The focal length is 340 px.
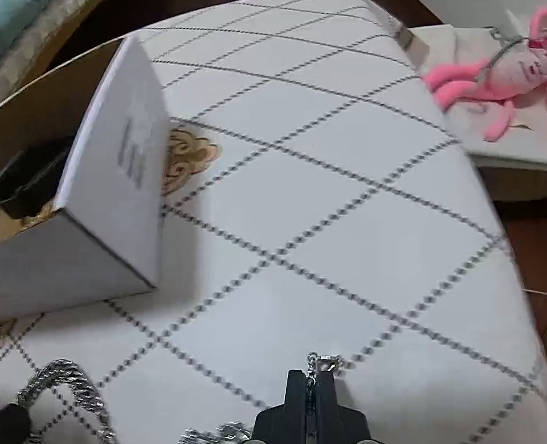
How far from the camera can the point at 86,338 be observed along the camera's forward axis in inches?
5.85

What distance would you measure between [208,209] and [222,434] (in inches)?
4.22

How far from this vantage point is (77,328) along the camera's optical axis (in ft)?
0.500

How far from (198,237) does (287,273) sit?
0.049m

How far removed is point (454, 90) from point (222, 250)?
22.46 inches

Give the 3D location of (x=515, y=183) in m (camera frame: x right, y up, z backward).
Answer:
(0.439, 0.094, -0.518)

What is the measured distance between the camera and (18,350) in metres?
0.153

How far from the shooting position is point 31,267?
0.117 m

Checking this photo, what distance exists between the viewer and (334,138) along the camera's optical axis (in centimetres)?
18.5

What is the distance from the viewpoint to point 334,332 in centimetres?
13.2

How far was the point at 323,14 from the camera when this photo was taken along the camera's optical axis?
27.4cm

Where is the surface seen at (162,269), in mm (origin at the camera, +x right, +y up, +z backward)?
(-54, -21, -161)

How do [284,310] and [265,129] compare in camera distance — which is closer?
[284,310]

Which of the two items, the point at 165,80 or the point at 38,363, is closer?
the point at 38,363

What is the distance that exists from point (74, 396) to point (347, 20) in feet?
1.100

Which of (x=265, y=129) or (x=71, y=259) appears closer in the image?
(x=71, y=259)

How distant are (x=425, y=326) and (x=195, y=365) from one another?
9.9cm

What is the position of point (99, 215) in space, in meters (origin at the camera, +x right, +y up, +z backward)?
(-0.064, 0.005, -0.114)

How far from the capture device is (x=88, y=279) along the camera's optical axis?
0.135m

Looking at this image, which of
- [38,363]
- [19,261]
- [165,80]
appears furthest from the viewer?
[165,80]

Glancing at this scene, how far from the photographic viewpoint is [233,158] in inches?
7.44

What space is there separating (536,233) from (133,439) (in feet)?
2.588

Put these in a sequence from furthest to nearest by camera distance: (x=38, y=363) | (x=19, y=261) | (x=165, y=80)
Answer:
(x=165, y=80)
(x=38, y=363)
(x=19, y=261)
